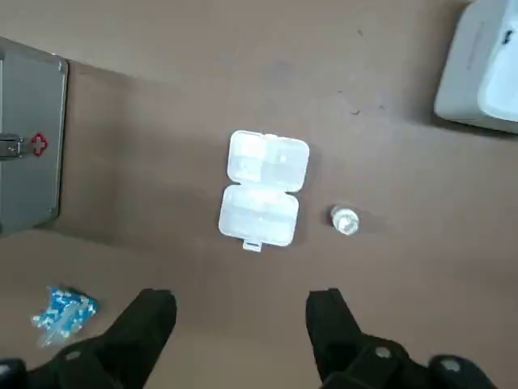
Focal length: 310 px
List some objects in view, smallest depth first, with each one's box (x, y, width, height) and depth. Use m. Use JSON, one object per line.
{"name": "white plastic container", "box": [435, 0, 83, 133], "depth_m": 0.308}
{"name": "small glass vial", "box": [331, 206, 28, 30], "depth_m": 0.418}
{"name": "white plastic container", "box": [219, 130, 90, 122], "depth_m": 0.460}

